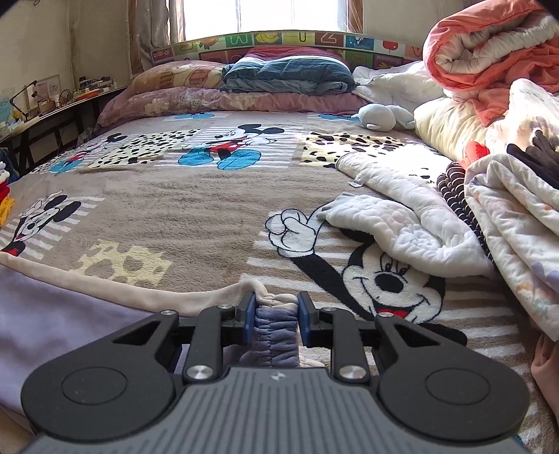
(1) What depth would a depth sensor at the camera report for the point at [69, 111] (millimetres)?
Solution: Roughly 1451mm.
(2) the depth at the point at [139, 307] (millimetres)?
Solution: Roughly 179mm.
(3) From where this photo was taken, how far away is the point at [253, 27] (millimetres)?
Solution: The depth is 1210mm.
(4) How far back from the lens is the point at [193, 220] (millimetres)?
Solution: Approximately 329mm.
